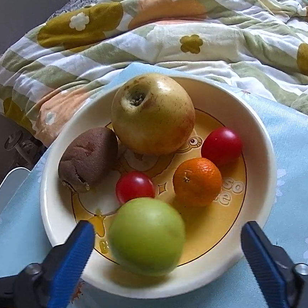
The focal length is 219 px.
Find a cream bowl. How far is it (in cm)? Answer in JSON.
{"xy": [266, 152], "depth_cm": 14.9}
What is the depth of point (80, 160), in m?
0.17
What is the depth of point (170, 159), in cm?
19.5
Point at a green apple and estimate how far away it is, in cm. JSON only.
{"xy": [148, 237], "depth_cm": 11.5}
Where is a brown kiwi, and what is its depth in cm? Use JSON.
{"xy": [89, 157], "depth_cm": 17.4}
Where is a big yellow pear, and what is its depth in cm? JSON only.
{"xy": [153, 113], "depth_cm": 15.4}
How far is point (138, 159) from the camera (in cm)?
20.3
